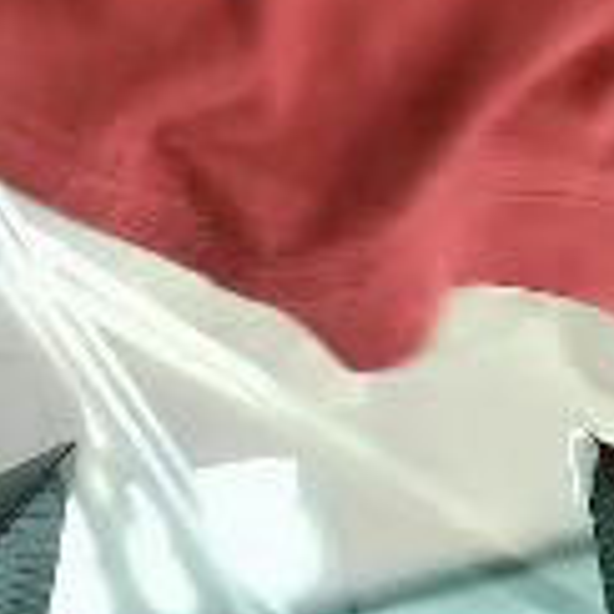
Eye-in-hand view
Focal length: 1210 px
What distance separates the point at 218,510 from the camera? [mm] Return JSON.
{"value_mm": 246}

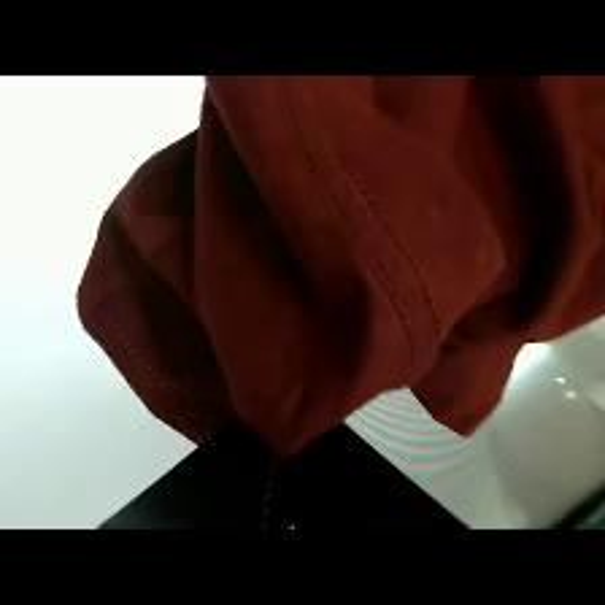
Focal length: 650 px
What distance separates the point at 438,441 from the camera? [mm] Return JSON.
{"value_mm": 273}

